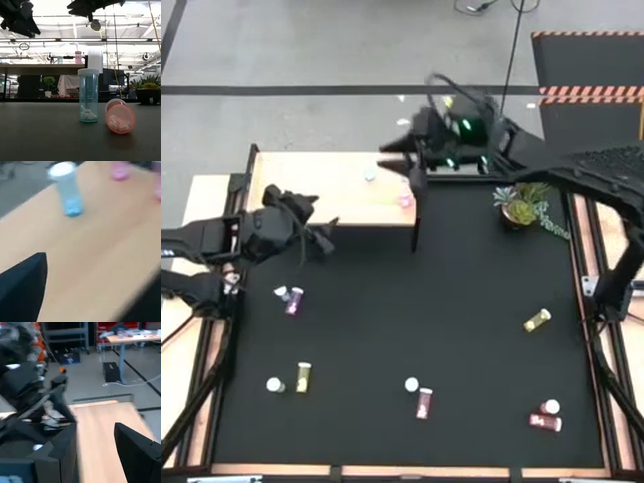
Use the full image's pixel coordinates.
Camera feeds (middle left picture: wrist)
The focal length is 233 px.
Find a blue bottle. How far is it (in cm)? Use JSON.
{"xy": [66, 190], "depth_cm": 25.2}
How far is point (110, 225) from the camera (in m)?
0.259
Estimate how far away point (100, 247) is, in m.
0.239
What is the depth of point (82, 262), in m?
0.231
